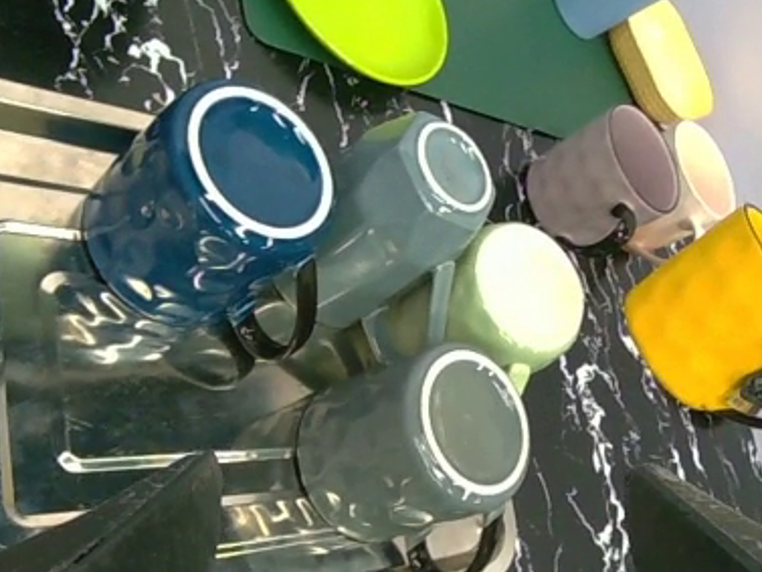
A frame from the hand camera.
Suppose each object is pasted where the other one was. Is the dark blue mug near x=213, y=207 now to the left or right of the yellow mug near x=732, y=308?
right
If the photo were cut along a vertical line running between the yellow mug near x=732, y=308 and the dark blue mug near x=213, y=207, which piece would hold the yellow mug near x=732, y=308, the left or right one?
right
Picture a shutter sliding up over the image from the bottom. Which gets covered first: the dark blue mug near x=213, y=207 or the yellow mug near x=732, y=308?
the yellow mug
